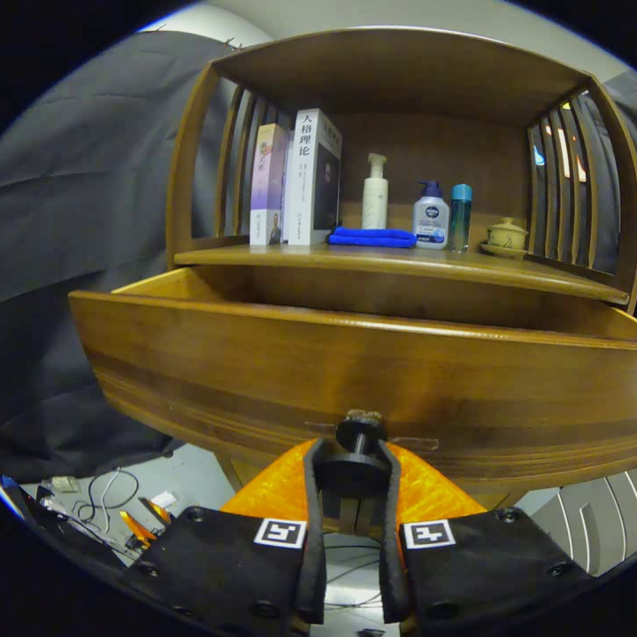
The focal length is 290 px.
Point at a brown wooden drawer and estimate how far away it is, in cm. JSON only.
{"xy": [395, 372], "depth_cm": 13.6}
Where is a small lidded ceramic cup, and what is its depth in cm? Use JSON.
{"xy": [506, 234], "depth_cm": 43.4}
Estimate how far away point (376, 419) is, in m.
0.148
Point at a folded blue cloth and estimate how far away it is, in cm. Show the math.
Location: (371, 236)
Opposite edges: (329, 236), (417, 239)
Apparent size = √((417 − 329)² + (239 − 236)²) = 88 px
Physical size ≈ 13.4 cm
Depth = focal length × physical size / apparent size = 290 × 13.4 / 88 = 44.2 cm
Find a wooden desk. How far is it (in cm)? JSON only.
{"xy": [404, 264], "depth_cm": 25.7}
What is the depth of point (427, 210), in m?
0.434
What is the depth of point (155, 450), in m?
0.754
